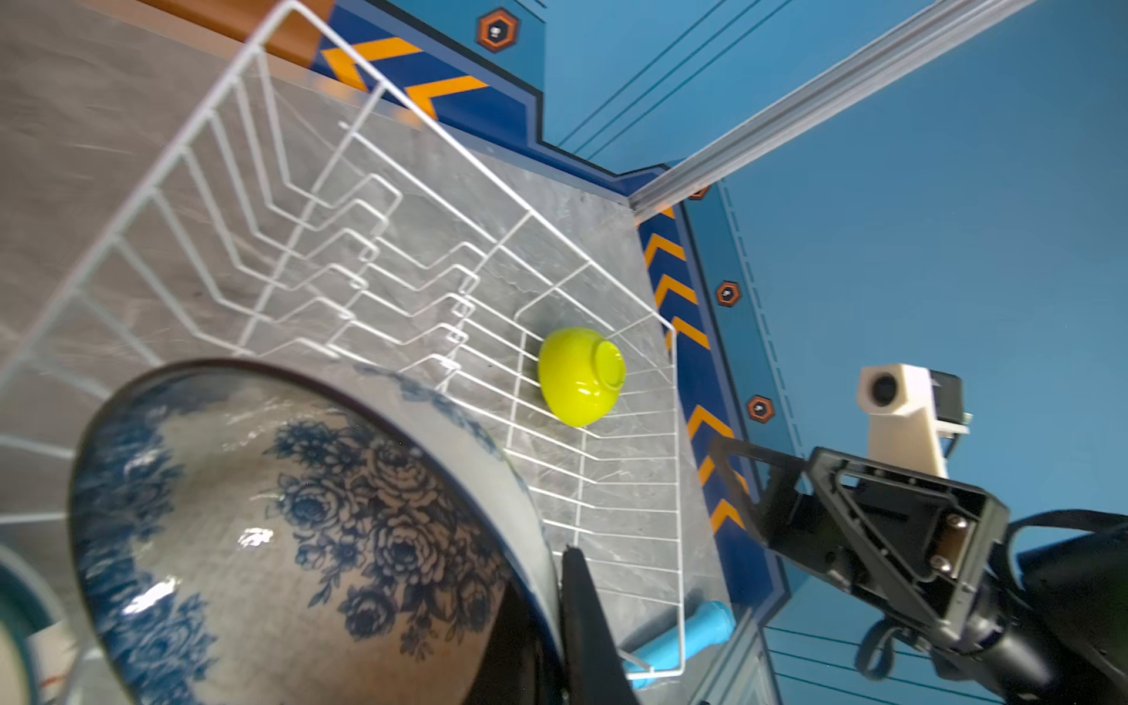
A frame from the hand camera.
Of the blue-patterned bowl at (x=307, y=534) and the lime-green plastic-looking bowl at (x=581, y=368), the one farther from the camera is the lime-green plastic-looking bowl.
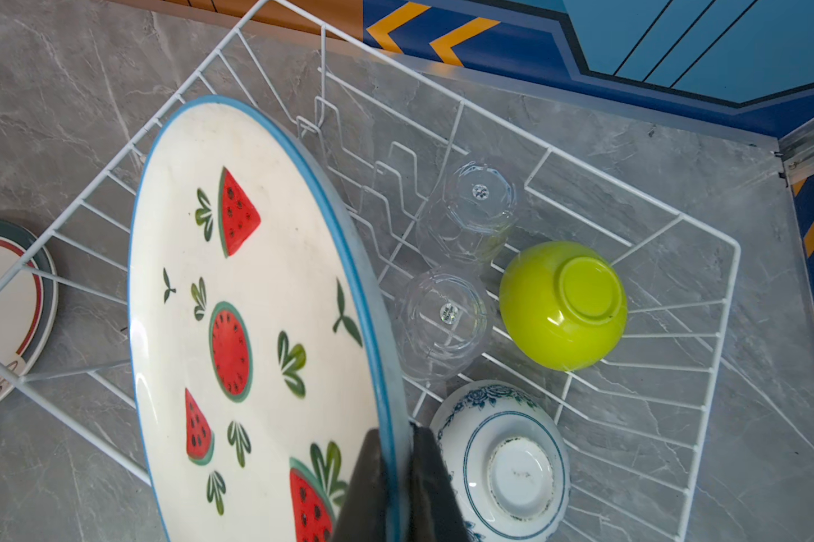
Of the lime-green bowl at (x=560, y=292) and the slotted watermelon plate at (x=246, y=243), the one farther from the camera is the lime-green bowl.
